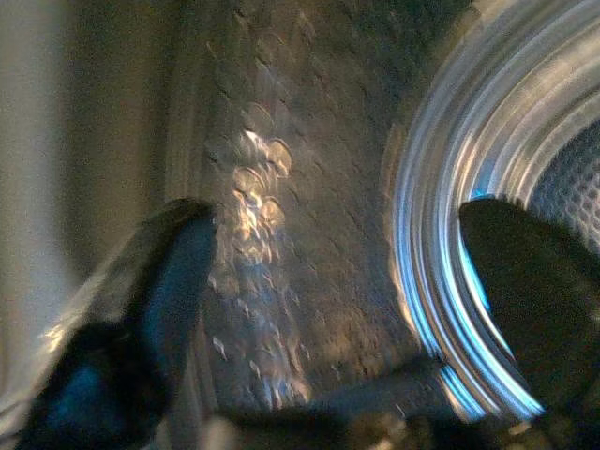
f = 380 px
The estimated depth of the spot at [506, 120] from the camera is 17.9 in.
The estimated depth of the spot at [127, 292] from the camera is 2.4 in.
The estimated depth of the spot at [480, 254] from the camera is 3.6 in.
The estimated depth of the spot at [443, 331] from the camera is 18.5 in.
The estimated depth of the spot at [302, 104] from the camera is 15.4 in.
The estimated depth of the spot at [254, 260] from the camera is 15.6 in.
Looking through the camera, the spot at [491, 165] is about 18.6 in away.
